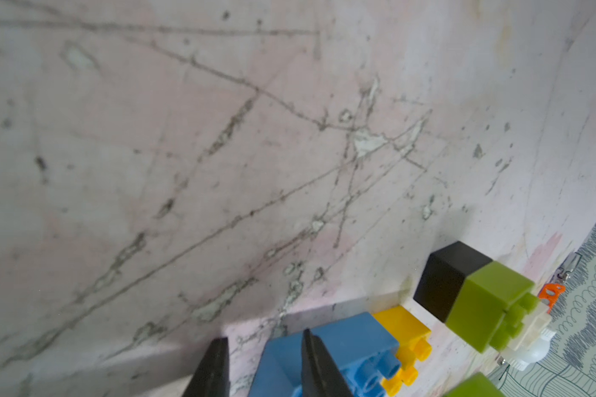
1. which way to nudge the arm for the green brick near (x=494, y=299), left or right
right
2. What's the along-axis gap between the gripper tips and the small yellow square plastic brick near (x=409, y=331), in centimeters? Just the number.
3.5
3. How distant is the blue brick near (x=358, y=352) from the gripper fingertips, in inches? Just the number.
1.6
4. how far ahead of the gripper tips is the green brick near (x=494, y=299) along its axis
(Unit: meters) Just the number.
0.035
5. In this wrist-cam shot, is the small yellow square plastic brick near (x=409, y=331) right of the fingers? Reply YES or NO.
YES
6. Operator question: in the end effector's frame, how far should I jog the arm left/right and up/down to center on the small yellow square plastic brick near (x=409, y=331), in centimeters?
right: 7.1 and down: 3.3
